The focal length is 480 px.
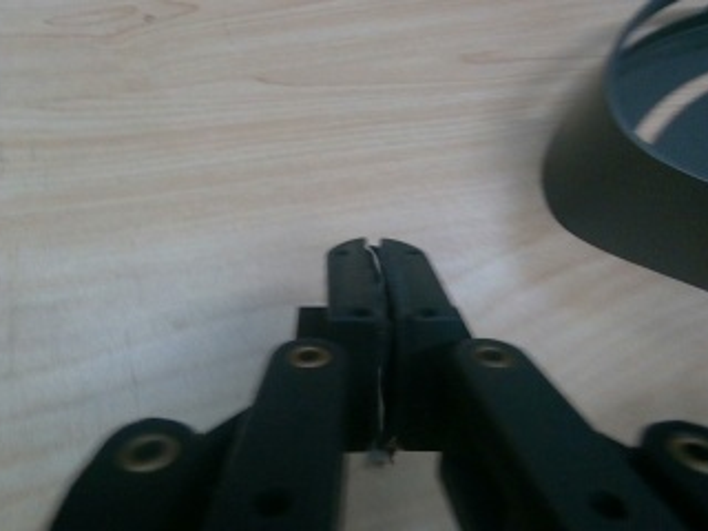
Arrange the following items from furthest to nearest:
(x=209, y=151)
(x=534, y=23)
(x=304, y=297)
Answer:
1. (x=534, y=23)
2. (x=209, y=151)
3. (x=304, y=297)

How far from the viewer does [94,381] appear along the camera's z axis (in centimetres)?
12.5

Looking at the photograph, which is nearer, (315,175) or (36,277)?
(36,277)

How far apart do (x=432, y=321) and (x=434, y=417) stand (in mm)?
16

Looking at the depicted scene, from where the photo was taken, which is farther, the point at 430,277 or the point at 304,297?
the point at 304,297

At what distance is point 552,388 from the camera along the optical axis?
6.9 centimetres

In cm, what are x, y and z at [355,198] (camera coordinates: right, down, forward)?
(0.0, -2.3, 16.8)

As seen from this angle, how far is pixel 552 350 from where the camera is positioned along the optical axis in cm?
15.0

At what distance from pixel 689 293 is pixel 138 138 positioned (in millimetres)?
199

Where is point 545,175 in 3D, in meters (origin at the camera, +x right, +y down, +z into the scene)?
(0.071, -0.033, 0.183)

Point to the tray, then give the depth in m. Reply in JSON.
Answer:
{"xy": [678, 209], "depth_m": 0.149}

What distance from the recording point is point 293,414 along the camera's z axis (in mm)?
62

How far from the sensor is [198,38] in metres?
0.196

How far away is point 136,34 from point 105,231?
9.7 centimetres

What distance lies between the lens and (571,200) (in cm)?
16.9

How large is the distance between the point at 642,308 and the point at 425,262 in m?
0.097

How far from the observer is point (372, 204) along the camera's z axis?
0.167m

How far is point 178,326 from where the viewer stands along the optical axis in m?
0.136
